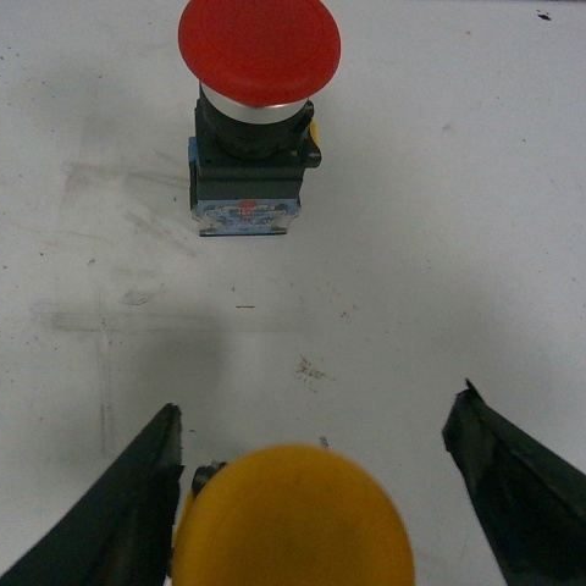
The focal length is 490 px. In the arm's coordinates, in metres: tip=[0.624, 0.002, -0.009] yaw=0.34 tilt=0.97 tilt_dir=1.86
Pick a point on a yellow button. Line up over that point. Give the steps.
Yellow button: at (292, 519)
Going straight down, the gripper lands at: (265, 448)
Gap right in the image ~ -0.004 m
Gap up in the image ~ -0.022 m
Image right, in the arm's axes = (cos(yaw), sin(yaw)) = (cos(0.34), sin(0.34)) = (0.943, 0.333)
Image up, in the arm's axes = (-sin(yaw), cos(yaw)) = (-0.333, 0.943)
Move = gap right * image right + gap up * image up = -0.004 * (0.943, 0.333) + (-0.022) * (-0.333, 0.943) = (0.004, -0.022) m
Target = tip + move = (0.624, 0.002) + (0.004, -0.022) = (0.628, -0.020) m
Distance to move = sqrt(0.004**2 + (-0.022)**2) = 0.022 m
Lined up before the move (within 0.02 m)? 0.022 >= 0.02, so no
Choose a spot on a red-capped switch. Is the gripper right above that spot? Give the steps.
Red-capped switch: at (258, 43)
Going straight down, the gripper lands at: (265, 448)
Gap right in the image ~ -0.011 m
Gap up in the image ~ 0.078 m
Image right, in the arm's axes = (cos(yaw), sin(yaw)) = (cos(0.34), sin(0.34)) = (0.943, 0.333)
Image up, in the arm's axes = (-sin(yaw), cos(yaw)) = (-0.333, 0.943)
Move = gap right * image right + gap up * image up = -0.011 * (0.943, 0.333) + 0.078 * (-0.333, 0.943) = (-0.036, 0.070) m
Target = tip + move = (0.624, 0.002) + (-0.036, 0.070) = (0.588, 0.072) m
Distance to move = sqrt((-0.036)**2 + 0.070**2) = 0.079 m
Lined up (within 0.02 m)? 0.079 >= 0.02, so no
